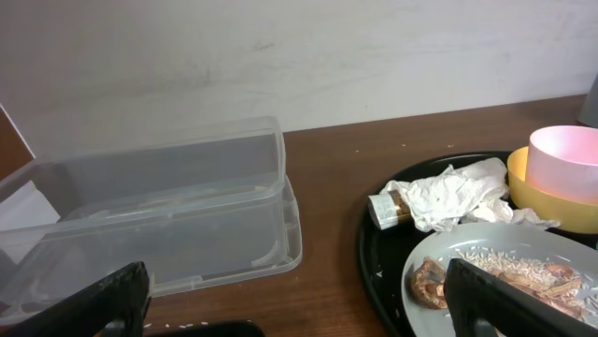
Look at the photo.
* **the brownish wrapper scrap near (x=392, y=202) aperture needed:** 1.5 inches.
